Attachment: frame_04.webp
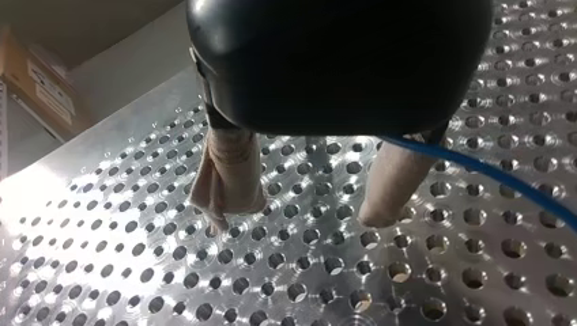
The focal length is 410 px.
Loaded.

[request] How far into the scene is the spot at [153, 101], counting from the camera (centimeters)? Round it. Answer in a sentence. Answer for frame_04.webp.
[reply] From the lens, the spot at [153, 101] is about 33 centimeters away.
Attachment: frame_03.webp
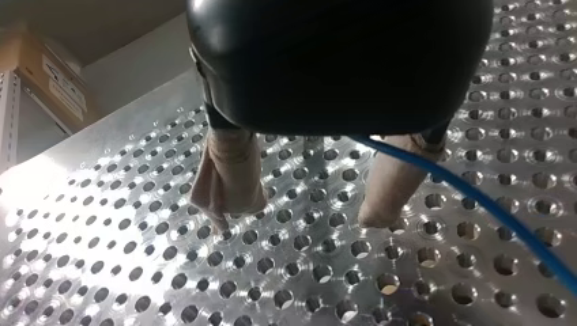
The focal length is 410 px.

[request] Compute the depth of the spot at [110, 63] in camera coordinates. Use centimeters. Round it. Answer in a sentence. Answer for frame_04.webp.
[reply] The camera sees the spot at [110, 63] at a depth of 208 centimeters.
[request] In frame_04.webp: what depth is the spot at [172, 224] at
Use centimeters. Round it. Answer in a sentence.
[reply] The camera is separated from the spot at [172, 224] by 23 centimeters.
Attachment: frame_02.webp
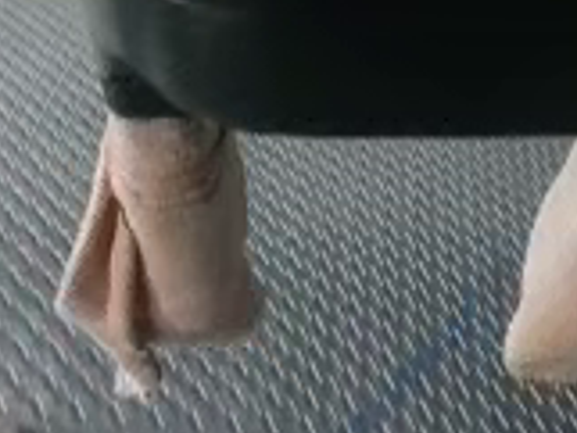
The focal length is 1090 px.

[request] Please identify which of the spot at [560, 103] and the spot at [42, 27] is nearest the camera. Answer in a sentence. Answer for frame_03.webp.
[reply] Of the spot at [560, 103] and the spot at [42, 27], nearest the camera position is the spot at [560, 103].
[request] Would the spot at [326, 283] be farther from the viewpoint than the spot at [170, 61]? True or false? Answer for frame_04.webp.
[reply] False.
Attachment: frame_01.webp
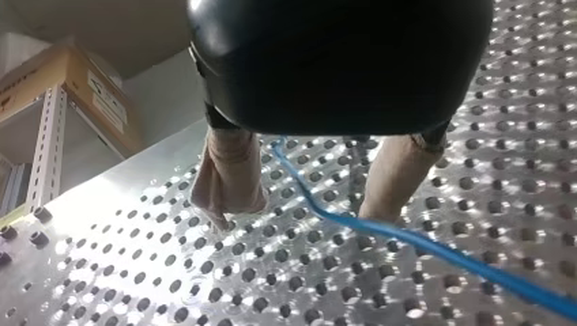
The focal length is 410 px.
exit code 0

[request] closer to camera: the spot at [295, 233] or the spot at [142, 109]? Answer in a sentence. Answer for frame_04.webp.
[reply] Of the two, the spot at [295, 233] and the spot at [142, 109], the one nearest the camera is the spot at [295, 233].
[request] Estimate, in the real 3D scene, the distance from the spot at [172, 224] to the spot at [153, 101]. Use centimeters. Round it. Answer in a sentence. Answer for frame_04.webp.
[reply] The vector from the spot at [172, 224] to the spot at [153, 101] has a length of 14 centimeters.
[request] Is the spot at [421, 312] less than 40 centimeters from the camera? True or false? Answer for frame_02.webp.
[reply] False.
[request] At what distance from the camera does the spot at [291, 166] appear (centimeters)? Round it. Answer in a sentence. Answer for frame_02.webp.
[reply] The depth of the spot at [291, 166] is 76 centimeters.
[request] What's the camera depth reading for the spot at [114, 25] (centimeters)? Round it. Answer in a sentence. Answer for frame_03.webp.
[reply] The estimated depth of the spot at [114, 25] from the camera is 219 centimeters.
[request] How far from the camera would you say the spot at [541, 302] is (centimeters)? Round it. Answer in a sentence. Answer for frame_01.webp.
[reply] From the lens, the spot at [541, 302] is about 16 centimeters away.
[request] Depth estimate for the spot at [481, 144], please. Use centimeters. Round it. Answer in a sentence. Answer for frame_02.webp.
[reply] Relative to the camera, the spot at [481, 144] sits at a depth of 79 centimeters.
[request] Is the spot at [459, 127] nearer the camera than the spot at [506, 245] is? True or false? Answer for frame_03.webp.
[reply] False.
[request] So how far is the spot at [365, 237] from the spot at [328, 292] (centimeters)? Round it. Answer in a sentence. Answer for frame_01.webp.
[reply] Between the spot at [365, 237] and the spot at [328, 292], the distance is 3 centimeters.
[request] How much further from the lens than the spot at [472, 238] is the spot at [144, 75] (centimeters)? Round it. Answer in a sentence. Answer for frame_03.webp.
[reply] The offset in depth of the spot at [144, 75] relative to the spot at [472, 238] is 176 centimeters.
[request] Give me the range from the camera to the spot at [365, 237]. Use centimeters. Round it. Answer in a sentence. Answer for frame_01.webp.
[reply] Relative to the camera, the spot at [365, 237] sits at a depth of 21 centimeters.
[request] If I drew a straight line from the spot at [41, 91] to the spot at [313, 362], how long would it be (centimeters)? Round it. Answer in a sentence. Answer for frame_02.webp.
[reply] Between the spot at [41, 91] and the spot at [313, 362], the distance is 34 centimeters.
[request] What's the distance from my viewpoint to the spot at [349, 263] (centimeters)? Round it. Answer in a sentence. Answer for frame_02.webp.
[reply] The camera depth at the spot at [349, 263] is 67 centimeters.
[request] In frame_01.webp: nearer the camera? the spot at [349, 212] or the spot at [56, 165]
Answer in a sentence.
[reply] Of the spot at [349, 212] and the spot at [56, 165], the one in front from the camera's view is the spot at [349, 212].
